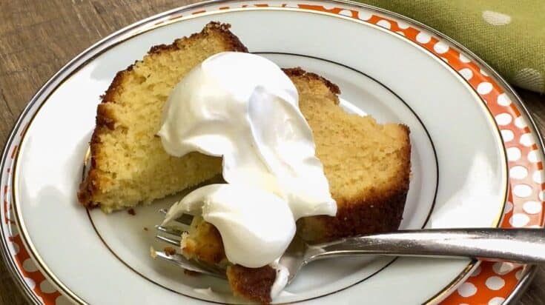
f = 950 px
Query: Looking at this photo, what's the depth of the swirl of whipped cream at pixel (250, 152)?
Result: Approximately 36.2 centimeters.
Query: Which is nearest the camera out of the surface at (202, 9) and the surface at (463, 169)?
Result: That's the surface at (463, 169).
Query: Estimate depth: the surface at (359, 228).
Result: I'd estimate 36.3 centimeters.
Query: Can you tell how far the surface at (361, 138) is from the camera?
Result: Somewhere near 39.1 centimeters.
